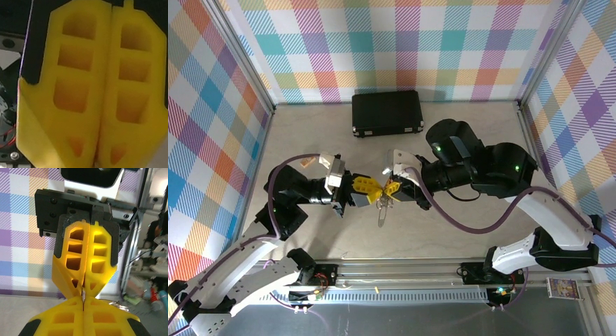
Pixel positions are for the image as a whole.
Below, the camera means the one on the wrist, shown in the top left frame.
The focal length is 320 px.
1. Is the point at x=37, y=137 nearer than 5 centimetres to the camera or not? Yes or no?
No
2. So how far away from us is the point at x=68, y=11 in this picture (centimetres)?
10.3 centimetres
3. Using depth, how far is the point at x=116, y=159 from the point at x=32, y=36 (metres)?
0.044 metres
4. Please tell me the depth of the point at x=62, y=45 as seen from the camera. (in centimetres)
9.8 centimetres
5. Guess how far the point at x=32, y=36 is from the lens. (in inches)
3.8 inches
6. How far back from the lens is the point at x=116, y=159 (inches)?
3.5 inches
